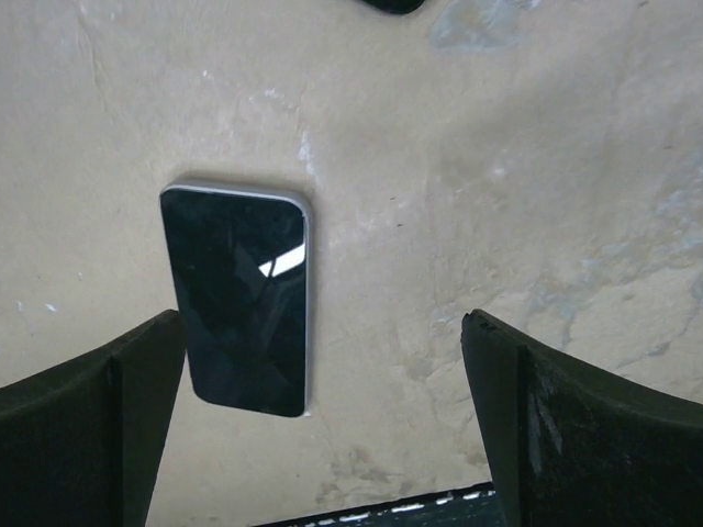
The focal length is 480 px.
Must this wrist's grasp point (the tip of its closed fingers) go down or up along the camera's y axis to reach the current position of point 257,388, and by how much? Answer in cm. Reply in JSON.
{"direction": "down", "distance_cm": 5.4}

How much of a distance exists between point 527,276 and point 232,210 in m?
0.137

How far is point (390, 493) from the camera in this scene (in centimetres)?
32.3

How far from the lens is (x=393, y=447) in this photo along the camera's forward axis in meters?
0.296

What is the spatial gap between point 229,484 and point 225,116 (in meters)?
0.271

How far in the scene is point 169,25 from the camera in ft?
0.600

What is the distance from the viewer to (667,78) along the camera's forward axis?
0.567 ft

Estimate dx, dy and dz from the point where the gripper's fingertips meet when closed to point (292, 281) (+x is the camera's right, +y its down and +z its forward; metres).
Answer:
(-0.019, -0.009, 0.078)

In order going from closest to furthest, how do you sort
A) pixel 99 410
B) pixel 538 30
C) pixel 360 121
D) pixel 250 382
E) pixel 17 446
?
pixel 17 446 < pixel 99 410 < pixel 538 30 < pixel 360 121 < pixel 250 382

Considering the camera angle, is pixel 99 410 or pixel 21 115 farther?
pixel 21 115

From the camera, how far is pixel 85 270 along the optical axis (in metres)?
0.254

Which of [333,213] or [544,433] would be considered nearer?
[544,433]

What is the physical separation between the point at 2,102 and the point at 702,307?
1.079 ft

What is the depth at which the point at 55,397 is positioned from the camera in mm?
78

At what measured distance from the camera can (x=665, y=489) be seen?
6.3 cm

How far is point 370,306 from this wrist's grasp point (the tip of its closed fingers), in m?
0.095

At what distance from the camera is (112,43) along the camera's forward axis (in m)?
0.189

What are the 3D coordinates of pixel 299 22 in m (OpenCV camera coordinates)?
(-0.020, -0.090, 0.177)

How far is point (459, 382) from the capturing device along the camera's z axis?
0.856 feet

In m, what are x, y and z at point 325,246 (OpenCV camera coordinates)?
(-0.013, -0.008, 0.227)

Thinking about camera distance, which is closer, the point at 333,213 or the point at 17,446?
the point at 17,446

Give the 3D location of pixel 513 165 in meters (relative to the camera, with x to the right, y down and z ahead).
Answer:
(0.065, -0.039, 0.195)

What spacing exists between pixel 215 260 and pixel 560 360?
0.167 m

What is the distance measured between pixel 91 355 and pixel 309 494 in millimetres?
277

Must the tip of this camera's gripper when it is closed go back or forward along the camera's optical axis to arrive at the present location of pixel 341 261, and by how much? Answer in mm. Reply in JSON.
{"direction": "forward", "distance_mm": 81}

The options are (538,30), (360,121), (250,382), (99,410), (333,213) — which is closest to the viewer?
(99,410)

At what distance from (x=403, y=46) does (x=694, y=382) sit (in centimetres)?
21.4
